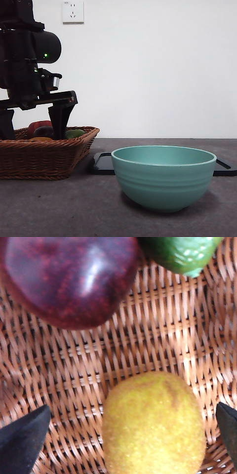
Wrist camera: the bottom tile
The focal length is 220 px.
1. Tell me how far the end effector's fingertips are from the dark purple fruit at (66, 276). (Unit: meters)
About 0.076 m.
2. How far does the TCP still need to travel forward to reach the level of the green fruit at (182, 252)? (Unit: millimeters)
9 mm along the approach axis.
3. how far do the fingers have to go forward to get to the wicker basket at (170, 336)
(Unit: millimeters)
41 mm ahead.
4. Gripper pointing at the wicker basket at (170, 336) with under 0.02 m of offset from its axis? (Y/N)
N
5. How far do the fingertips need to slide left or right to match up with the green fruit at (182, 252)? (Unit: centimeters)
Close to 2.1 cm right.
